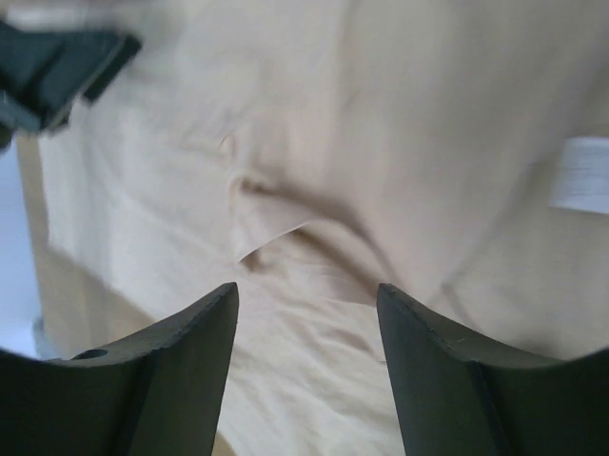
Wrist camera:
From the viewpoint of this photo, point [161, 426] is 6.9 centimetres away.
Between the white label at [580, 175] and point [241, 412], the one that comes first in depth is the white label at [580, 175].
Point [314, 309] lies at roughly 28.1 centimetres from the camera.
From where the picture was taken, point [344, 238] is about 24.3 centimetres away.
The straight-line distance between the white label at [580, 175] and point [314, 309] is 18.6 centimetres.
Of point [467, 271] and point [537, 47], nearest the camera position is point [537, 47].
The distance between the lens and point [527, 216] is 17.6 centimetres.
